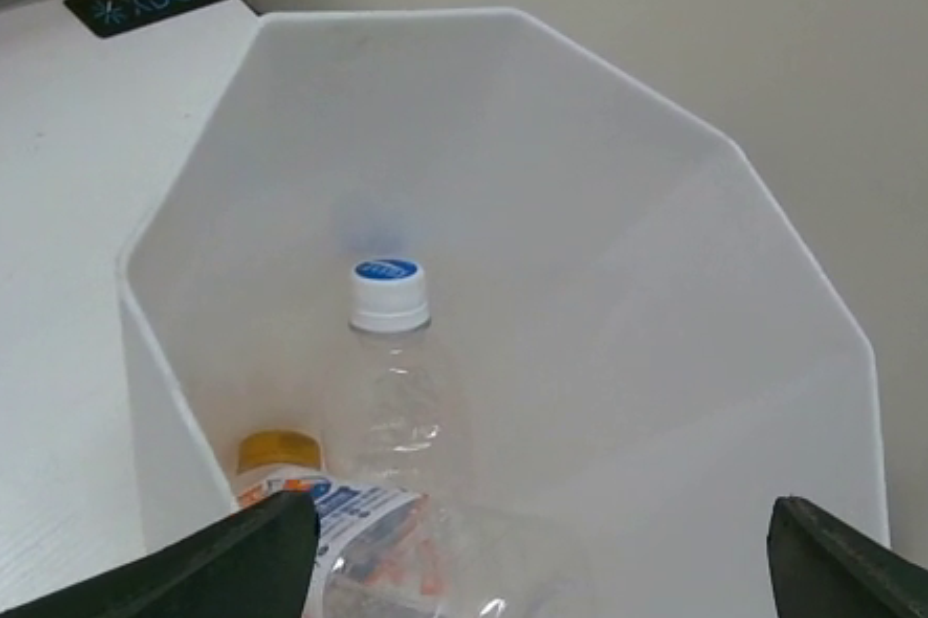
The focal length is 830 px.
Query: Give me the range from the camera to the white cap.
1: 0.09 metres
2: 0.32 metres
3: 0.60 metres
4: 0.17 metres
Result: 2
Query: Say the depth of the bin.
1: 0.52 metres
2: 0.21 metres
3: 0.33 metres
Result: 3
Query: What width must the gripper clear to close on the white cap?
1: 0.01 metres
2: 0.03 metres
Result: 2
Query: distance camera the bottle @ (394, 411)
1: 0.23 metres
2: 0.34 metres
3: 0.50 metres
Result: 2
